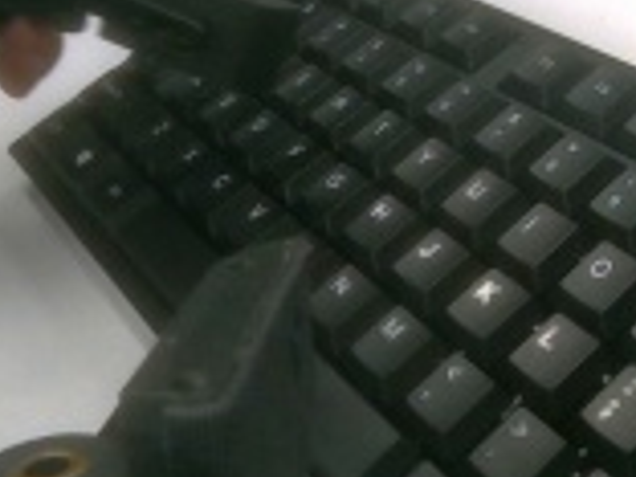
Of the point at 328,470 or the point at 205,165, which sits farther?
the point at 205,165

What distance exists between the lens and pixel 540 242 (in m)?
0.182

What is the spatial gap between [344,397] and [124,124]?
0.132 m

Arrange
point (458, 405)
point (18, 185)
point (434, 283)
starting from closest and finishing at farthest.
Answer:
point (458, 405) → point (434, 283) → point (18, 185)

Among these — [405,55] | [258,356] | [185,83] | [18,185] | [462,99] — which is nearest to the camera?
[258,356]

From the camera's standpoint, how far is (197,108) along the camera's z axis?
269 mm

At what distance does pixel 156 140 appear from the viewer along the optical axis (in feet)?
0.863

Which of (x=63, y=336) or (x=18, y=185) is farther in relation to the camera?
(x=18, y=185)

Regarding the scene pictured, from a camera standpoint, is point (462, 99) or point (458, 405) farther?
point (462, 99)

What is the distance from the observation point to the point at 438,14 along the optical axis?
25.1 centimetres

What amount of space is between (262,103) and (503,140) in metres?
0.081

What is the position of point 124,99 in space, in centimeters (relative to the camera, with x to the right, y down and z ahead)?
(-5.8, -4.3, 28.4)

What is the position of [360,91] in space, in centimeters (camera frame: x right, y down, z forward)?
(1.3, -4.1, 24.7)

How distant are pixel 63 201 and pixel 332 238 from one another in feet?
0.310

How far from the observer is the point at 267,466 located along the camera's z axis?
79 mm

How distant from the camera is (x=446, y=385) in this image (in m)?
0.170

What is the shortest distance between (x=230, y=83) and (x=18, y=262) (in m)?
0.108

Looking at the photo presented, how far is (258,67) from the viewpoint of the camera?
0.206 m

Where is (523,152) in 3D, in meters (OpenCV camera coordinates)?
(0.049, -0.020, 0.204)

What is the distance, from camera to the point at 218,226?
0.231 m

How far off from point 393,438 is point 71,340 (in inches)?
4.51

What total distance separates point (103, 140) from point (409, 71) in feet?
0.323

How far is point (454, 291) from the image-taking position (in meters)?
0.187
